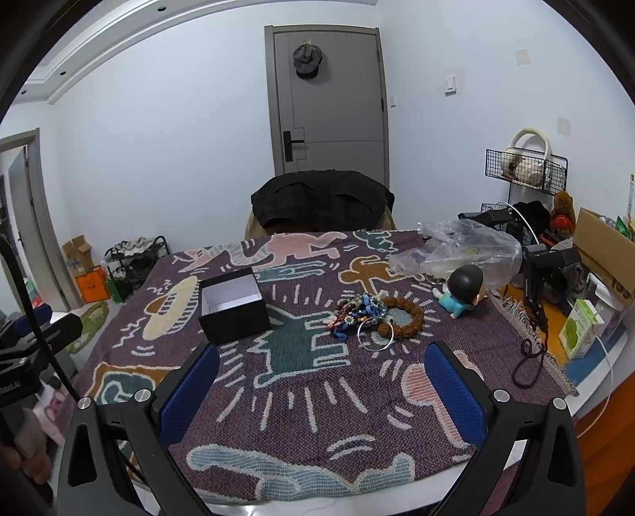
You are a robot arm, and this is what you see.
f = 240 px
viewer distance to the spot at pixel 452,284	34.4 centimeters.
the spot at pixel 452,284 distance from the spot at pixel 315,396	26.0 centimeters.
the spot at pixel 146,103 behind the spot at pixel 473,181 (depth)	31.8 centimeters.
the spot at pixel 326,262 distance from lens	55.8 centimeters.
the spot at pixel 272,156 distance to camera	162.5 centimeters.
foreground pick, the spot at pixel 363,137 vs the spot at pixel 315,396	The spot at pixel 315,396.
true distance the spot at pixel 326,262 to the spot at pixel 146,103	201.7 centimeters.
